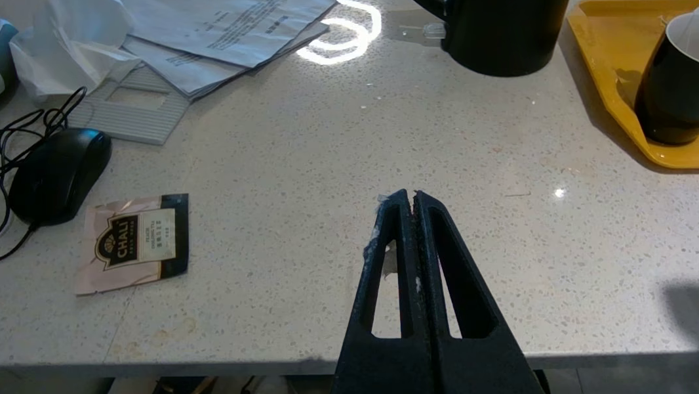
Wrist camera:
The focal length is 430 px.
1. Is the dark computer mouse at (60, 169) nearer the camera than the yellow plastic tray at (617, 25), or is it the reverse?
the dark computer mouse
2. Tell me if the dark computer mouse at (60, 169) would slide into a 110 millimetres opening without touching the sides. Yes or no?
yes
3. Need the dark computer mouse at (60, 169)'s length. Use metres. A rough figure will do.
0.11 metres
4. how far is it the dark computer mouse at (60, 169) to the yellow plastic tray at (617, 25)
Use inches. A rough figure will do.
27 inches
